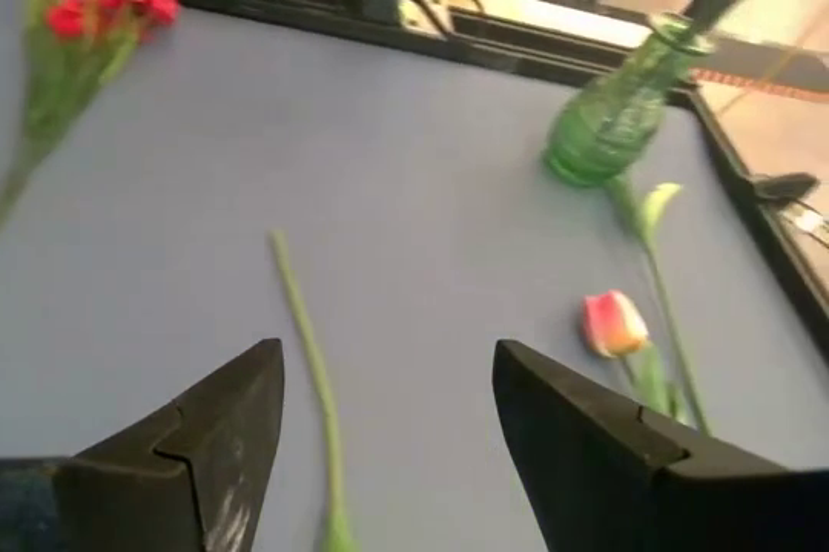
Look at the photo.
1. With only rightward moves allowed in the camera's view, which of the bare green stem seen at 309,356 or the pink tulip seen at 614,324 should be moved to close the gap between them? Answer in JSON.
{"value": "the bare green stem"}
2. If this photo were flipped top-to-bottom, would the bare green stem seen at 309,356 be to the right or left of the pink tulip seen at 614,324? Answer in JSON.
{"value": "left"}
